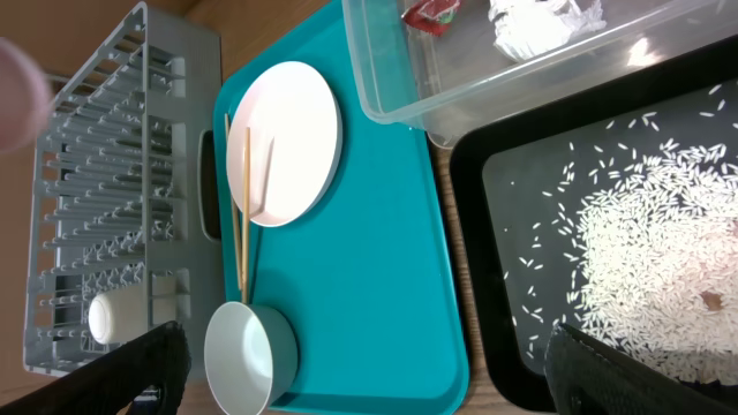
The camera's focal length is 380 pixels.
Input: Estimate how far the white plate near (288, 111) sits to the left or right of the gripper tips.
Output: 9.2 cm to the left.
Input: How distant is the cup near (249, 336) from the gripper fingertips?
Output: 40.0 cm.
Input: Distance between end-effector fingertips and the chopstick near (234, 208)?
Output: 42.0 cm.
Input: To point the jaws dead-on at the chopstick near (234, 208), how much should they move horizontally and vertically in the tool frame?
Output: 17.0 cm to the left; 13.0 cm down.
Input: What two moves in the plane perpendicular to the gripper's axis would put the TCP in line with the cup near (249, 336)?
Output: 14.2 cm to the left; 25.8 cm down.
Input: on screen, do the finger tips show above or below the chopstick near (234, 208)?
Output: Below.
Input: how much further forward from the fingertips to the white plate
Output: 36.8 cm.
